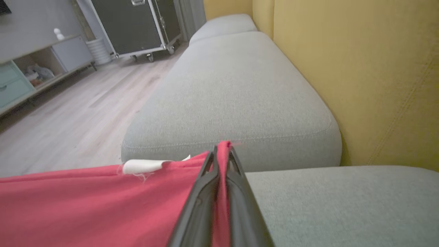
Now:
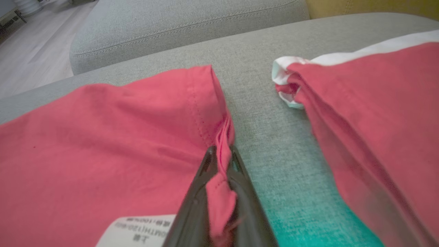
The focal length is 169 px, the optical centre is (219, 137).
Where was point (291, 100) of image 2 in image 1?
out of view
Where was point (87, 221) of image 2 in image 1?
out of view
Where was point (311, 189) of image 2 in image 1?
out of view
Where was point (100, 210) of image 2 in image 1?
out of view
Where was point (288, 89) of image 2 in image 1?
out of view
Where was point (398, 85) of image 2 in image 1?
out of view
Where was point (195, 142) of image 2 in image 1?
out of view
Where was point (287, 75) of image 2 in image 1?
out of view
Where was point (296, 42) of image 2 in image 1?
[324, 226]
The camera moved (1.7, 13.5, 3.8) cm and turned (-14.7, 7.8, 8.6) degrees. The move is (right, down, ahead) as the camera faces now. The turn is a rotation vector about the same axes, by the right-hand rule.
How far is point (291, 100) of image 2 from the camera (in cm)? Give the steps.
Same point in image 1: out of view, so can't triangulate
Depth: about 11.3 cm
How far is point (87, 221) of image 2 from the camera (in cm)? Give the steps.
Same point in image 1: out of view, so can't triangulate
Depth: about 8.6 cm
